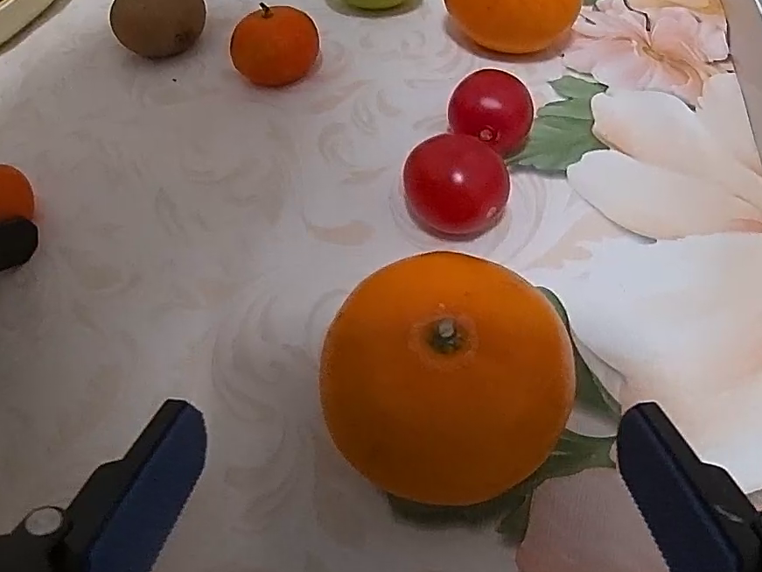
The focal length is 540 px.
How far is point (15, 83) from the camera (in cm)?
24.9
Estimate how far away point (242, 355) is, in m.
0.148
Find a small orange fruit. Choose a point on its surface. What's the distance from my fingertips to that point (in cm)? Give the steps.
Where the fingertips would meet: pixel (411, 408), depth ≈ 12.9 cm
Small orange fruit: pixel (447, 369), depth ≈ 9.8 cm
Ahead = object depth - fingertip depth = 9.8 - 12.9 = -3.1 cm
Right of the fingertips ≈ 0.6 cm
Down from the fingertips ≈ -1.6 cm
Distance = √(ahead² + right² + down²) = √((-3.1)² + 0.6² + (-1.6)²) = 3.5 cm
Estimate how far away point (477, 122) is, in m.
0.176
